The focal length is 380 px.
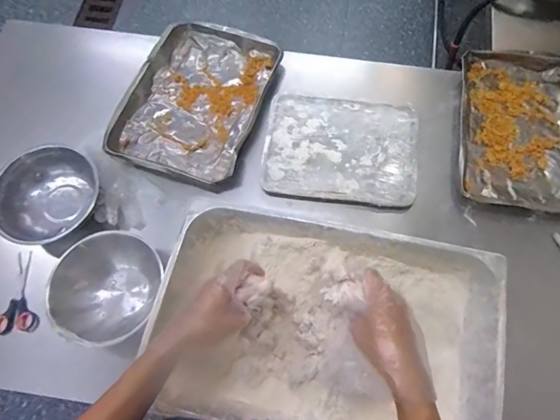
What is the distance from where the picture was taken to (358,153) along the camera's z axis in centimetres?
78.2

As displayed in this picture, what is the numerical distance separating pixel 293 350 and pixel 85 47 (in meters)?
0.961

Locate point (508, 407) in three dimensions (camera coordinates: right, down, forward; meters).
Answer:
(0.468, 0.405, 0.730)

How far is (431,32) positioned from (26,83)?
1.771m

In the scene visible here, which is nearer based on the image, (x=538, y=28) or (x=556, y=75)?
(x=556, y=75)

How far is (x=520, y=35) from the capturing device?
3.318 feet

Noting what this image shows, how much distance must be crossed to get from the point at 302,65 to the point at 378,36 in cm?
129.3

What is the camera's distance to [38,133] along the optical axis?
3.697 feet

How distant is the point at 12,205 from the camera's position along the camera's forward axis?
78.7 centimetres

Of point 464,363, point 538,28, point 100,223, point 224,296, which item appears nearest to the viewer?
point 224,296

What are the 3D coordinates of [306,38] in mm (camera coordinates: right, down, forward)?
(145, -926, 2027)

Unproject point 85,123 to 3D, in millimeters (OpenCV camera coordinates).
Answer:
(-578, -261, 1198)

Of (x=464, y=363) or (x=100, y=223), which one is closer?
(x=464, y=363)

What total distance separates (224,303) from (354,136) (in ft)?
1.521

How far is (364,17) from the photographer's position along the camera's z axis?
6.532 ft

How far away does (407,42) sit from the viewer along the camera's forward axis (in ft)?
6.288

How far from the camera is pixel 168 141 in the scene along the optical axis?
84.0cm

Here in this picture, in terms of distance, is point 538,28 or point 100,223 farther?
point 538,28

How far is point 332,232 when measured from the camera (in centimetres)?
62.6

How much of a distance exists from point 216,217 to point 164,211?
19.6cm

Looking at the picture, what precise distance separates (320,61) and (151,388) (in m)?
0.755

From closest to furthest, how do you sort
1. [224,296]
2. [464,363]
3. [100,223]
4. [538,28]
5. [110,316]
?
[224,296] < [464,363] < [110,316] < [100,223] < [538,28]

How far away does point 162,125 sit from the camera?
2.811 feet
